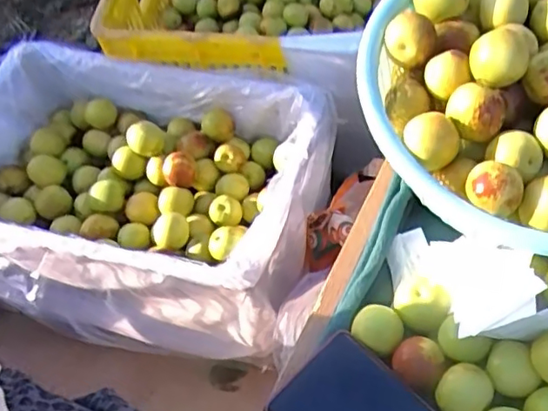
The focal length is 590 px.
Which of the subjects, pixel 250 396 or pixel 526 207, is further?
pixel 250 396

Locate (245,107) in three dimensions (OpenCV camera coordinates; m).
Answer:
(-0.034, -0.126, 0.774)

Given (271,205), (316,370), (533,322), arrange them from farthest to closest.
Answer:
(271,205), (316,370), (533,322)

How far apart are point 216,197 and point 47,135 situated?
0.783 feet

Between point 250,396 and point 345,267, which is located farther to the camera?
point 250,396

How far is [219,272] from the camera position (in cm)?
59.2

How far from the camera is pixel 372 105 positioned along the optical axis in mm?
383

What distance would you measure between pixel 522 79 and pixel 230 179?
1.422 ft

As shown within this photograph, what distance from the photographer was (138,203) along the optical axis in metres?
0.765

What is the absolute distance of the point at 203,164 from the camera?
0.765m

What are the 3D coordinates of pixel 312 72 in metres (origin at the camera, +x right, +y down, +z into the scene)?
(0.051, -0.168, 0.751)

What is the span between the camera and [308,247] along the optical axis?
711 mm

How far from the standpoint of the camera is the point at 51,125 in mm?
834

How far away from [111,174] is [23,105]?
0.161 m

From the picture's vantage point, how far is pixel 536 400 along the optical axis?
344mm

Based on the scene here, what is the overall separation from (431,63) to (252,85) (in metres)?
0.356

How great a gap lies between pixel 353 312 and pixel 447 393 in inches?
3.24

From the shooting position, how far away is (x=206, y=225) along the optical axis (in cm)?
72.4

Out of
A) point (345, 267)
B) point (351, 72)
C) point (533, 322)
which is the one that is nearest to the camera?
point (533, 322)

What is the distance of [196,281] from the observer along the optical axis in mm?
600

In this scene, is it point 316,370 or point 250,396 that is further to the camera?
point 250,396

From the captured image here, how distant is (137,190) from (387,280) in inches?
17.30

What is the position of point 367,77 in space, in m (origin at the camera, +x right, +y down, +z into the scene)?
(0.065, -0.087, 0.399)
